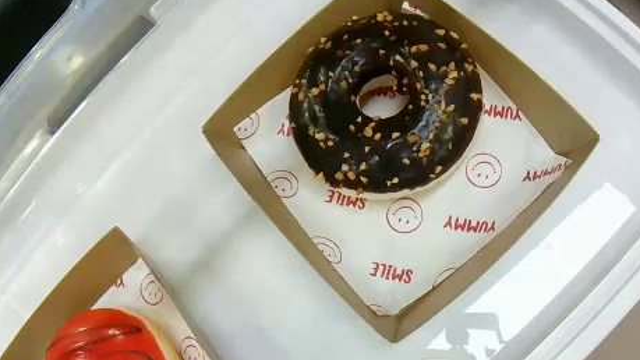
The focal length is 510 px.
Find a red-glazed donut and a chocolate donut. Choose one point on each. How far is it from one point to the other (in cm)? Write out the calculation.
Red-glazed donut: at (110, 350), depth ≈ 23.6 cm
Chocolate donut: at (354, 151), depth ≈ 21.8 cm
Gap in the image plane ≈ 15.4 cm
Depth gap = 23.6 - 21.8 = 1.8 cm
Straight-line distance = sqrt(gap in the image plane^2 + depth gap^2) = sqrt(15.4^2 + 1.8^2) = 15.5 cm
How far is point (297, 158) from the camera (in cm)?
25.5
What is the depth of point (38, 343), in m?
0.27
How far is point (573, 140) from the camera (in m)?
0.21
